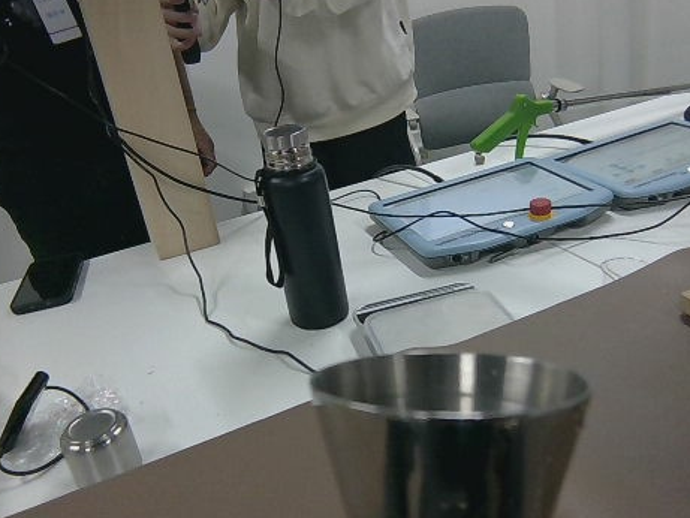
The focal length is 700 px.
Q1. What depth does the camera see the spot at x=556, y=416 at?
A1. Approx. 170mm

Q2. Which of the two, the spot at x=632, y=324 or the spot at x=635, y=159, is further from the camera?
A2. The spot at x=635, y=159

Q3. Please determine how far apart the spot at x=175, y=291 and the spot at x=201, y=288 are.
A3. Approx. 56mm

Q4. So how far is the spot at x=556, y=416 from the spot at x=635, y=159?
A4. Approx. 1002mm

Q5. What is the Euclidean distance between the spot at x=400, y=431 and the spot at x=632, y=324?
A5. Approx. 415mm

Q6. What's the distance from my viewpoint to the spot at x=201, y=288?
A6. Approx. 915mm

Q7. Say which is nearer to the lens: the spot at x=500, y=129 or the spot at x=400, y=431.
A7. The spot at x=400, y=431

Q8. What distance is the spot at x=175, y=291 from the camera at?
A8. Approx. 953mm

